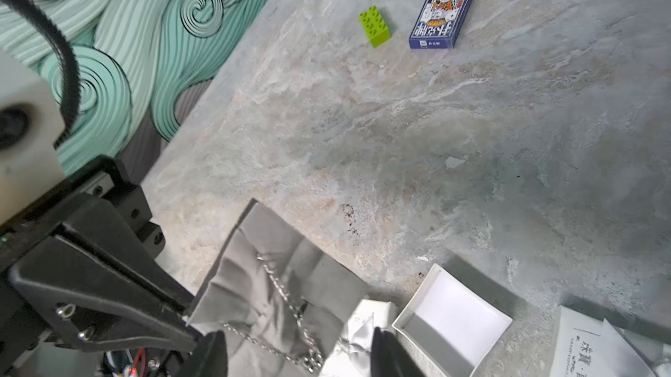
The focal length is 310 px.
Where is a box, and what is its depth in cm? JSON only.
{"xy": [447, 320], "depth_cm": 30.8}
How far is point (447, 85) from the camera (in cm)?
41.5
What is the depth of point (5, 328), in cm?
13.4
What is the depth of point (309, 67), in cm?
56.9
